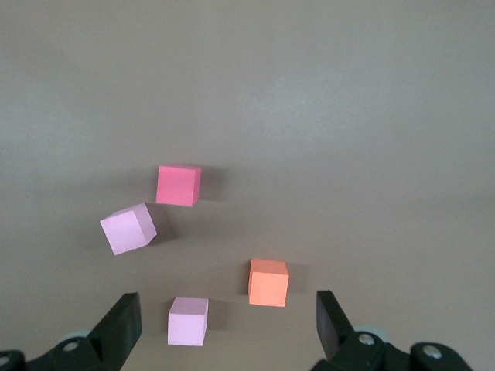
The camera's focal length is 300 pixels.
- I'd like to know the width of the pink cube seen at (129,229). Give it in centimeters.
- About 7.9 centimeters.
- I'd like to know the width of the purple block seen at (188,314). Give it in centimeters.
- About 6.5 centimeters.
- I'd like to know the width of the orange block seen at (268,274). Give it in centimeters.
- About 6.6 centimeters.
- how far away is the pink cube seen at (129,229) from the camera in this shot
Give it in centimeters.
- About 48.9 centimeters.
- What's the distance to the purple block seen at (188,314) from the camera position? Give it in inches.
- About 20.4 inches.
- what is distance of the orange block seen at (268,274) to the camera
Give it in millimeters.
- About 507 millimeters.
